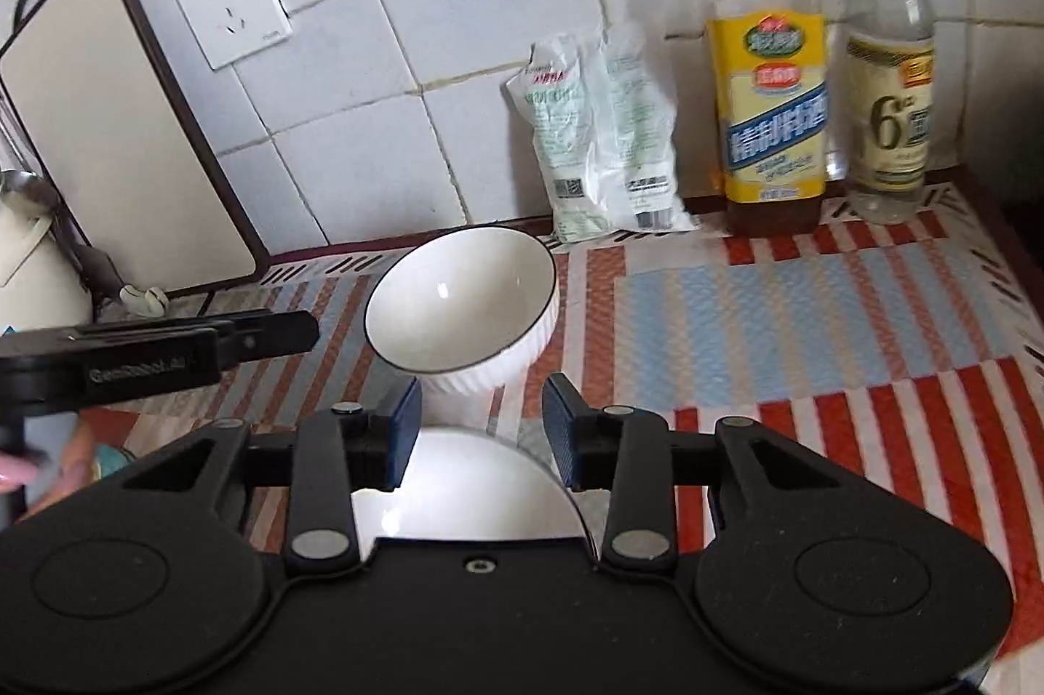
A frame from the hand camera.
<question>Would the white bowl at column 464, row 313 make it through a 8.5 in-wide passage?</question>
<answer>Yep.</answer>
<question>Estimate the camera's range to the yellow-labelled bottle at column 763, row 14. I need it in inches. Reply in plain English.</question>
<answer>I'd estimate 10.0 in.</answer>
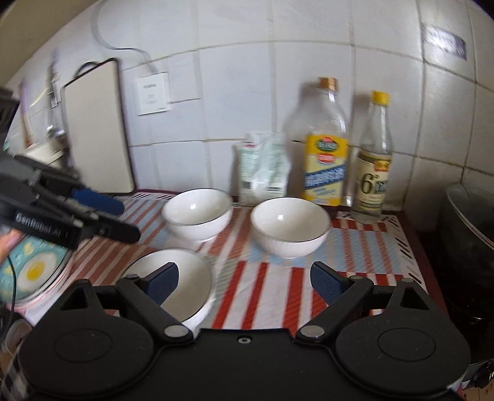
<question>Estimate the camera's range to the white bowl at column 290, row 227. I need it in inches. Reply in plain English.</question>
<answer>I'd estimate 15.0 in.</answer>
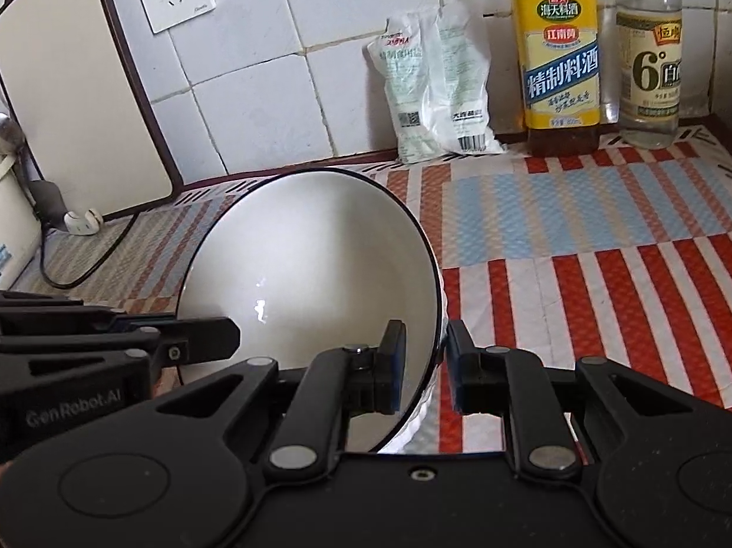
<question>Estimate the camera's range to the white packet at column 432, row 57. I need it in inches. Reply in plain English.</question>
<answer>I'd estimate 15.9 in.</answer>
